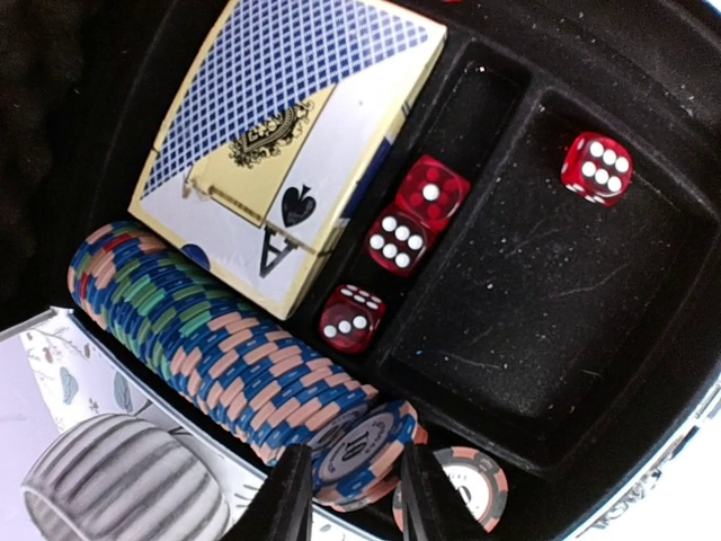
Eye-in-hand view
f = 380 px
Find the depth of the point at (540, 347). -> The point at (540, 347) appears at a camera distance of 4.4 inches.
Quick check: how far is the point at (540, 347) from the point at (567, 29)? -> Measured point to point, the point at (540, 347) and the point at (567, 29) are 3.9 inches apart.
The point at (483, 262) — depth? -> The estimated depth of the point at (483, 262) from the camera is 4.4 inches.
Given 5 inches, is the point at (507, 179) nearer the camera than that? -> Yes.
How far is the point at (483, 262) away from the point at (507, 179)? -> The segment joining the point at (483, 262) and the point at (507, 179) has a length of 1.0 inches.
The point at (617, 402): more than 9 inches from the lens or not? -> No.
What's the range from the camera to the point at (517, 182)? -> The camera is separated from the point at (517, 182) by 4.1 inches.
